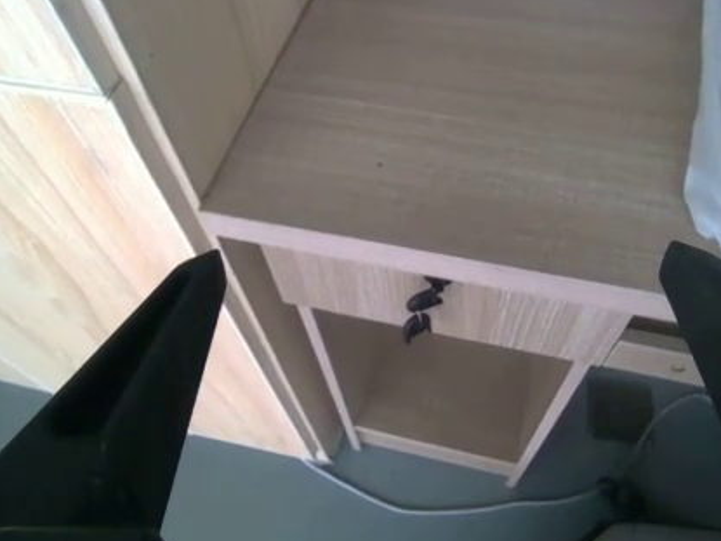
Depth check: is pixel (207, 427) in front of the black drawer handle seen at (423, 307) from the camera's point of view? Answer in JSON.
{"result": false}

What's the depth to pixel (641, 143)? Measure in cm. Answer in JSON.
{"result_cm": 42.8}

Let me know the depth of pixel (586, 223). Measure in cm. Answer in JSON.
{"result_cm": 39.0}

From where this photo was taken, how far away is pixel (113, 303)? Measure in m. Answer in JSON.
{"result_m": 0.577}

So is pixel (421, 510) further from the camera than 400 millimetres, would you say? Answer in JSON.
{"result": true}

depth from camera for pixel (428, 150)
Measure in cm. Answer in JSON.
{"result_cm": 43.9}

